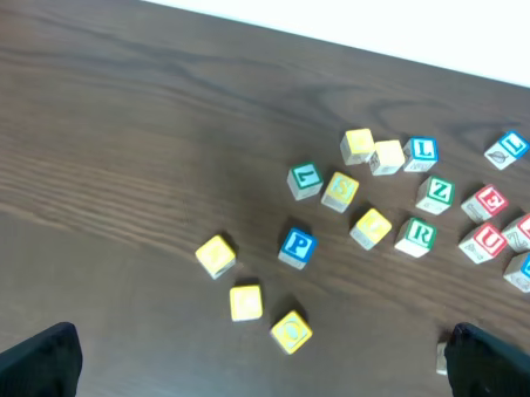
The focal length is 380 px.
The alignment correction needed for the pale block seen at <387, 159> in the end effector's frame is 0.148 meters right and 0.069 meters down.
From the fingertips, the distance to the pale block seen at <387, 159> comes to 0.390 meters.
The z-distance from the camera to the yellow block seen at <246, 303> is 0.377 meters.
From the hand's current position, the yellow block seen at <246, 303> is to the left.
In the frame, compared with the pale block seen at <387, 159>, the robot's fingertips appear lower.
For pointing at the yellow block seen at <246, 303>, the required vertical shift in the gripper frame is down.
